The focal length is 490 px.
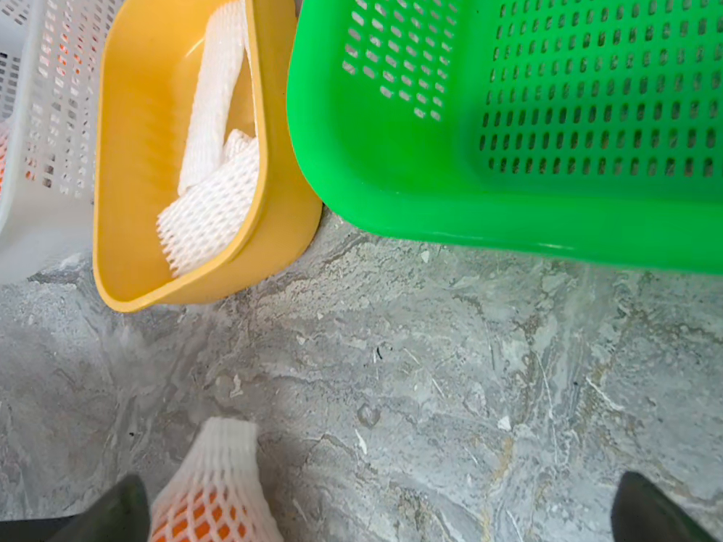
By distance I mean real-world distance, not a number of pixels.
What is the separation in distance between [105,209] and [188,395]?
0.451 feet

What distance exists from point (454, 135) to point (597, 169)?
0.244ft

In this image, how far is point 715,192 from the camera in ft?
0.603

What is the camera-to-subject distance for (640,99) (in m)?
0.205

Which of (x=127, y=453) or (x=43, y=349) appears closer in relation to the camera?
(x=127, y=453)

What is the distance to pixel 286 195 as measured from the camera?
10.66 inches

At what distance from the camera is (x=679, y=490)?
0.605ft

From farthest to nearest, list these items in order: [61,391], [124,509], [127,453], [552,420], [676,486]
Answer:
[61,391] → [127,453] → [552,420] → [676,486] → [124,509]

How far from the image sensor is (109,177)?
0.363 m

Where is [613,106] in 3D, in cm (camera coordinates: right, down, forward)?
(11.5, -7.1, 21.1)

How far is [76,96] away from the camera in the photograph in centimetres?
42.0

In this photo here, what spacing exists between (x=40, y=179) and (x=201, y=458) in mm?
242

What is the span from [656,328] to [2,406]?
606 millimetres

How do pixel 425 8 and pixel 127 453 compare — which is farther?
pixel 127 453

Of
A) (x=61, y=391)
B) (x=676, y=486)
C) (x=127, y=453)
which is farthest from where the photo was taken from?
(x=61, y=391)

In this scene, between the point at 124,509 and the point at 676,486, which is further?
the point at 676,486

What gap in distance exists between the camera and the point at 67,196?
15.57 inches

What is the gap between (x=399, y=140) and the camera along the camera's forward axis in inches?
8.98

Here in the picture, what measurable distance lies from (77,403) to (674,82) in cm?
49.5

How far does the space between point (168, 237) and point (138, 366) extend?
5.12 inches

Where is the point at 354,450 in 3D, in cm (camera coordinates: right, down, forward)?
(-0.3, 8.9, 27.4)

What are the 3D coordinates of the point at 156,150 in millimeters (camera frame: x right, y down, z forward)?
(-166, -93, 399)

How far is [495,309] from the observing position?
237 mm
